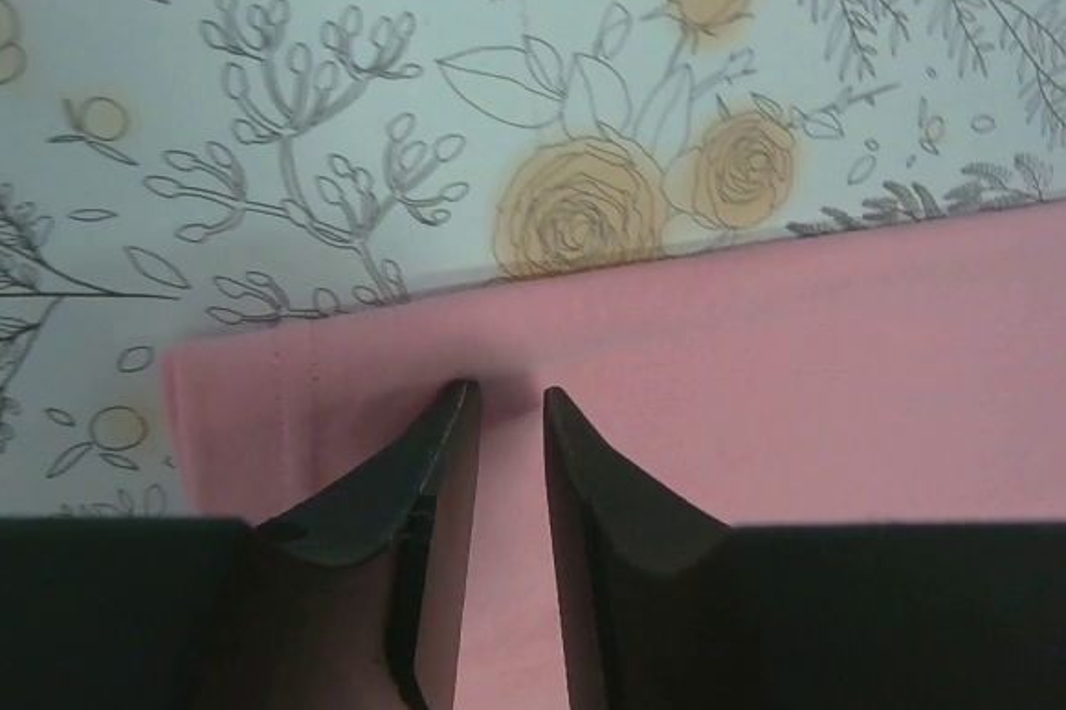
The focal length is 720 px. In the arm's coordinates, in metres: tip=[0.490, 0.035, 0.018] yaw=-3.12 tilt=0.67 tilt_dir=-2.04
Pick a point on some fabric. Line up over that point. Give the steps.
Fabric: at (901, 373)
Going straight down, the gripper lands at: (497, 390)
Offset right in the image ≈ 0.115 m
Offset up in the image ≈ -0.012 m (measured in the arm's xy plane; from this camera angle, the point appears above the landing spot)
Image right, in the arm's axes = (cos(yaw), sin(yaw)) = (cos(-3.12), sin(-3.12)) = (-1.000, -0.022)
Image up, in the arm's axes = (-sin(yaw), cos(yaw)) = (0.022, -1.000)
Move = offset right · image right + offset up · image up = 0.115 · (-1.000, -0.022) + (-0.012) · (0.022, -1.000) = (-0.115, 0.009) m
Goal = tip + move = (0.490, 0.035) + (-0.115, 0.009) = (0.375, 0.044) m
Distance to move = √((-0.115)² + 0.009²) = 0.115 m
Already lined up (within 0.02 m)? 0.115 ≥ 0.02, so no
